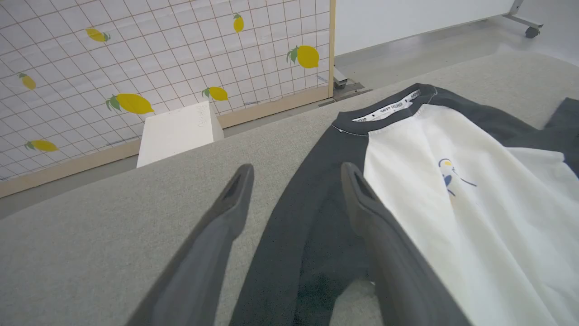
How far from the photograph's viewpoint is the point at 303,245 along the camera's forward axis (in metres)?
0.201

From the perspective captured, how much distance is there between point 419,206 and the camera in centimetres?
20.5

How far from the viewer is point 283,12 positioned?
62.6 cm

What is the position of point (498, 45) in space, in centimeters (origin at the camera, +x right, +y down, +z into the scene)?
(100.7, -53.1, 102.3)

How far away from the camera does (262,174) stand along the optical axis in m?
0.265

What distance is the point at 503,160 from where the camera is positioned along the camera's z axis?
21.5cm

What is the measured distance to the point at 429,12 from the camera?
941 mm

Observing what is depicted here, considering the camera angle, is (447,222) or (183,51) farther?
(183,51)

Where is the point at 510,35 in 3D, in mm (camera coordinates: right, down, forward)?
(1135, -617, 1081)

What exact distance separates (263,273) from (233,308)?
0.036 m

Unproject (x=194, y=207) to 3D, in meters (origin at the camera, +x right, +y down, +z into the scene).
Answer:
(-0.104, 0.058, 0.248)

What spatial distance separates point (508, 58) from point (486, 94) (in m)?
0.160

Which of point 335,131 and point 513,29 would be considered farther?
point 513,29

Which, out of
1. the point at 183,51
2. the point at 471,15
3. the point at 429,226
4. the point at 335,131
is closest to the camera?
the point at 429,226

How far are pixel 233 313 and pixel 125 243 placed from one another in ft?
0.476

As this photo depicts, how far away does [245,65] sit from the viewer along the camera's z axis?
27.64 inches

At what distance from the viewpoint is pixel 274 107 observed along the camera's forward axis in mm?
851

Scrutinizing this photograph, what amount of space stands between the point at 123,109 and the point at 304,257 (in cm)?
74.8

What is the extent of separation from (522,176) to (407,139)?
107 millimetres

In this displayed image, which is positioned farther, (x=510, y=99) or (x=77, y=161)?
(x=77, y=161)

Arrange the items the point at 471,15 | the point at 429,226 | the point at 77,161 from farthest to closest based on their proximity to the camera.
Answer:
the point at 471,15 → the point at 77,161 → the point at 429,226

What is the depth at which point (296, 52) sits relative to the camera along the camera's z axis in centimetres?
71.9

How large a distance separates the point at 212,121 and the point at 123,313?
566 mm
